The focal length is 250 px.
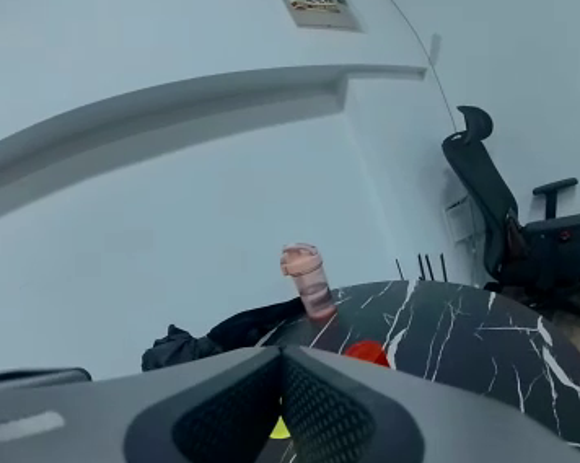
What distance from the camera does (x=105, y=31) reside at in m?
0.53

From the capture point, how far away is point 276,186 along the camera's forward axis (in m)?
0.91

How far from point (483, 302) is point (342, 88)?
1025 mm

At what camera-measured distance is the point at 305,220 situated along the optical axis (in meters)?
0.95

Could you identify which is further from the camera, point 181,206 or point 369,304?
point 181,206

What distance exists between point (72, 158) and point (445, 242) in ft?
5.30

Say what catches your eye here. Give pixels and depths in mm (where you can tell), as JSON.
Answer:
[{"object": "office chair", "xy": [527, 229]}, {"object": "pink bottle", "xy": [307, 277], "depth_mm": 545}]

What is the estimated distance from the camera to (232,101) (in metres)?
0.86

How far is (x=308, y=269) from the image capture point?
53.9 centimetres

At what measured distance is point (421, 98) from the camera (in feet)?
3.90

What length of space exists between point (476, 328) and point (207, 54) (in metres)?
0.97

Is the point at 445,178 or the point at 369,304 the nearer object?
the point at 369,304

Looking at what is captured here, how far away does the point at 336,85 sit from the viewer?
1.04 m

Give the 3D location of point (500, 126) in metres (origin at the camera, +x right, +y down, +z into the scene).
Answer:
(1.133, -0.554, 1.023)

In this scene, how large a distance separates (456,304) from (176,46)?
100.7 cm

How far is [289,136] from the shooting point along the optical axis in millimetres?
952

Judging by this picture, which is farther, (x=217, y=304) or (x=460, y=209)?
(x=460, y=209)

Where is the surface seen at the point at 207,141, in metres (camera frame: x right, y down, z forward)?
(-0.291, -0.321, 0.816)
